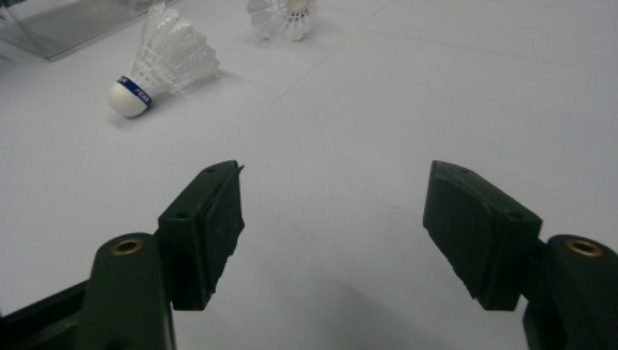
Q1. Is pixel (554, 134) more in the foreground than pixel (480, 21)? (yes/no)
A1. yes

Q2. Is pixel (150, 239) more in the foreground than pixel (317, 129)? (yes/no)
A2. yes

Q3. Is pixel (136, 292) more in the foreground than pixel (72, 142)? (yes/no)
A3. yes

Q4. So how far away from us is pixel (134, 127) in this picture (cm)? No need to be exact. Don't use digits.
A4. twenty-three centimetres

Q5. How far is it from pixel (554, 134) over to pixel (480, 21) (cm)? No need to be exact. Don't use digits.
A5. fifteen centimetres

Q6. Compute the norm of the vector from pixel (134, 127) to pixel (150, 239). (Unit: cm) No need to be exact. Don't use digits.
A6. nineteen centimetres

